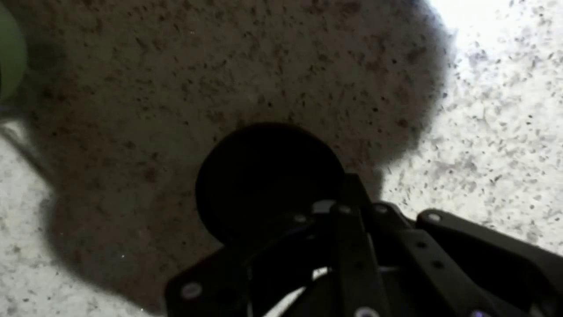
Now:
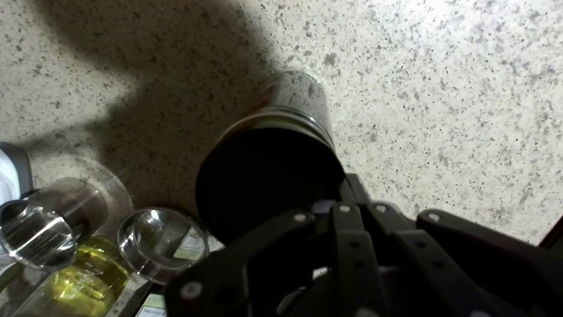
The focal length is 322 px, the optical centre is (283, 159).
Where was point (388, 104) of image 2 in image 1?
[189, 123]
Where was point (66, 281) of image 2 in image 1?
out of view
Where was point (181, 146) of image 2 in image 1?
out of view
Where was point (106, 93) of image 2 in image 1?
out of view
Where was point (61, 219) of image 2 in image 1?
out of view
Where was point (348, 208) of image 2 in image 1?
on the gripper
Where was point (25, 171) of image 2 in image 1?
out of view
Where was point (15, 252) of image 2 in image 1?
out of view
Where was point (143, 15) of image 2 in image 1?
out of view
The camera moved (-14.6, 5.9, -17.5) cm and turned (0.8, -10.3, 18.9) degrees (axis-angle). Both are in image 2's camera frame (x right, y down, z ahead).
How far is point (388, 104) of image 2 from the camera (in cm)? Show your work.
In image 1: (189, 123)
Lens distortion: small
Corrected for the turn = (189, 123) rotated by (-0.8, 10.3, -18.9) degrees = (243, 151)
Shift in x = 243 − 388 = -145 px
Pixels from centre = 243 − 283 = -40 px
Depth = (focal length × move right − pixels from centre × move ahead) ÷ shift = (322 × (-14.6) − (-40) × (-17.5)) ÷ (-145) = (-4701.2 − 700) ÷ (-145) = -5401.2 ÷ (-145) = 37.2 cm
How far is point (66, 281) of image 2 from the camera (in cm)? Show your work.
In image 1: out of view, so can't triangulate
Depth ≈ 41.6 cm
